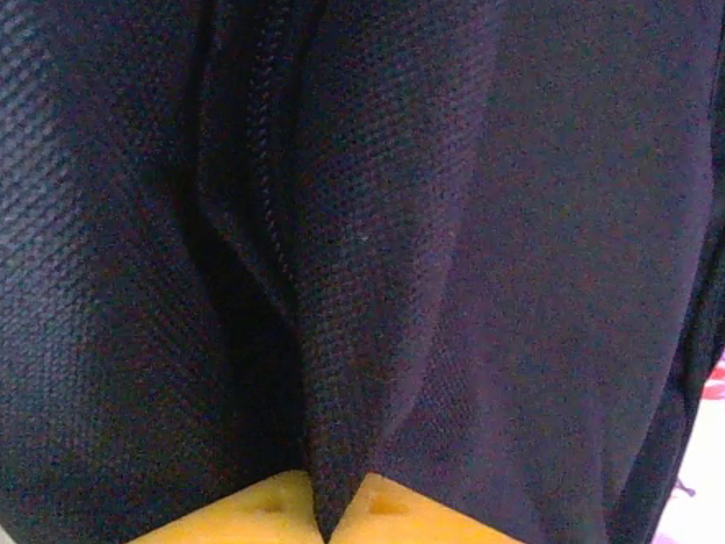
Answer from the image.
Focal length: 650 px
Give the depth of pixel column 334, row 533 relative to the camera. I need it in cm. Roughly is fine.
around 7 centimetres
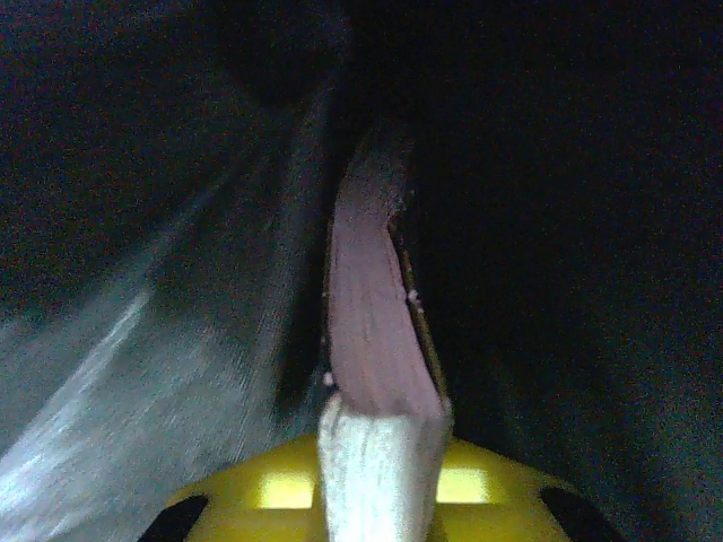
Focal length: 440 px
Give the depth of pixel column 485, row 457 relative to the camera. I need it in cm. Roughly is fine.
around 7 centimetres
